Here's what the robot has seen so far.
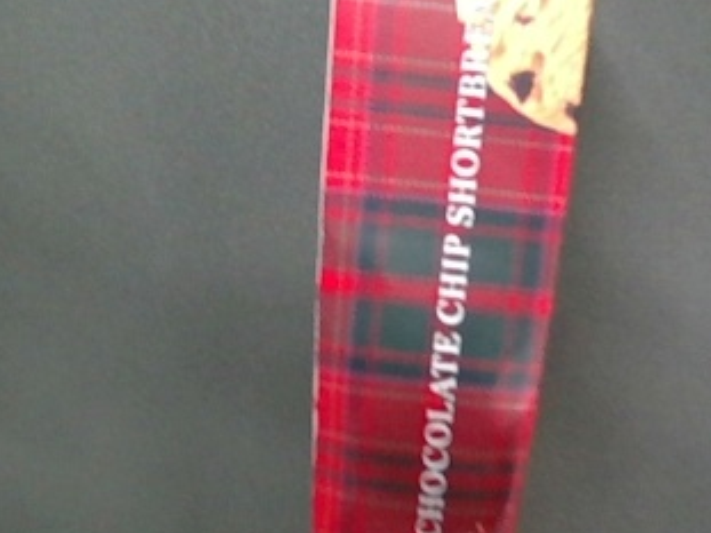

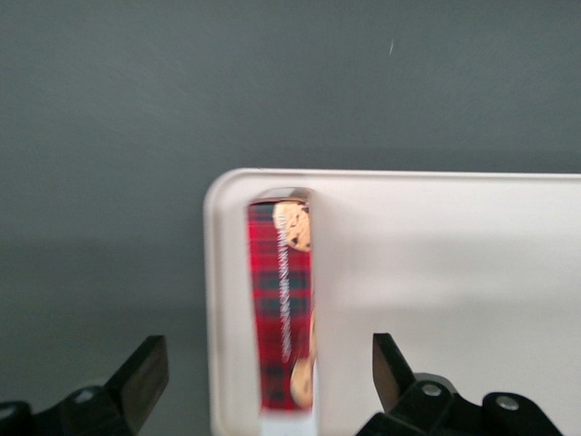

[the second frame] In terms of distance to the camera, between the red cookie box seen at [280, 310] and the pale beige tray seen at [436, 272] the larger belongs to the pale beige tray.
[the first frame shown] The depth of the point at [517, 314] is 144 mm.
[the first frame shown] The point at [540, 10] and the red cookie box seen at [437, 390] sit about 62 mm from each other.
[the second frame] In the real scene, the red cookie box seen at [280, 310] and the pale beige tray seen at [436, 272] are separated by 150 mm, point to point.
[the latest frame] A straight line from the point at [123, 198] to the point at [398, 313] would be 244 mm long.
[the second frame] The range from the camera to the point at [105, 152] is 274 mm.
